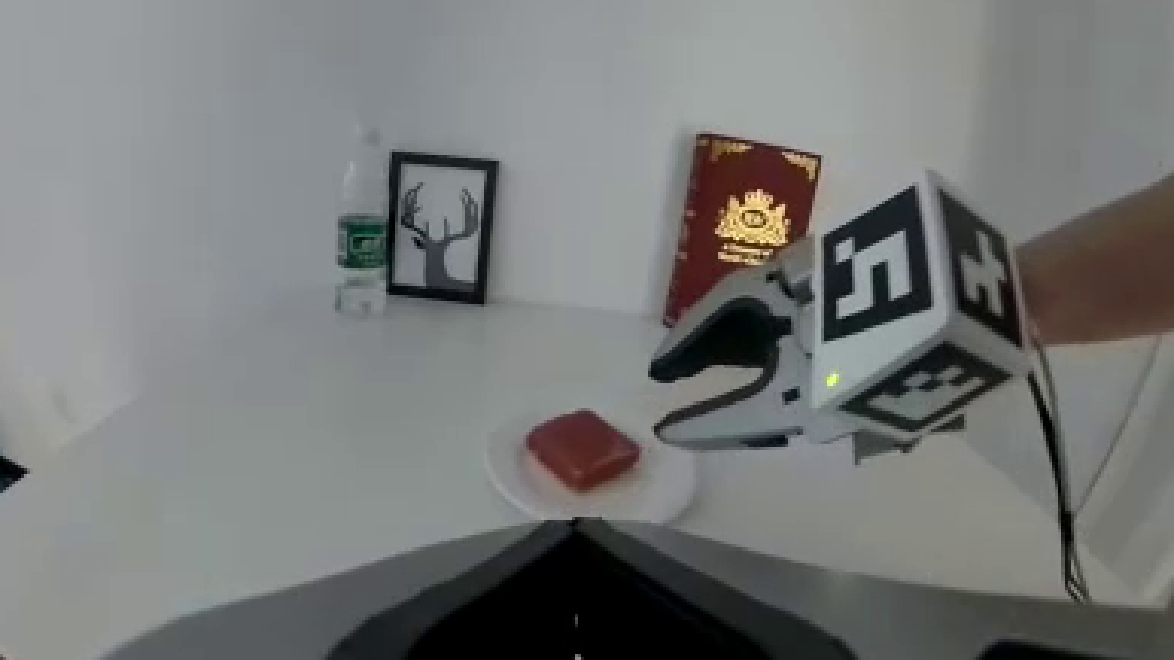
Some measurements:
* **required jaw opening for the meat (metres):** 0.07
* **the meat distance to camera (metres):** 0.32
